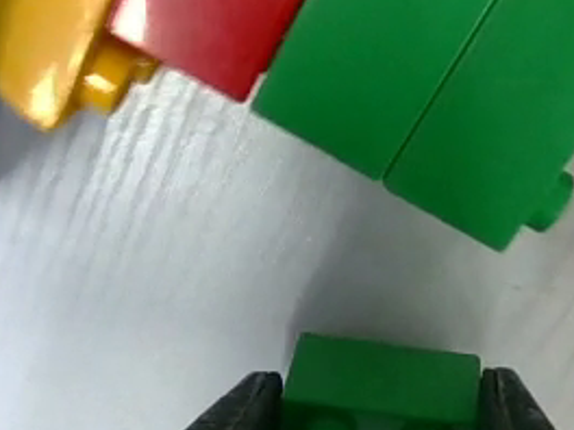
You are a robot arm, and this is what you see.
Depth estimate for the spot at pixel (64, 142), please. Give it in cm. Approximately 14.8 centimetres
What's the distance to the spot at pixel (459, 348) from the camera position in cm? Approximately 15.2 centimetres
Tell which is farther away: the spot at pixel (127, 361) or the spot at pixel (409, 83). The spot at pixel (127, 361)
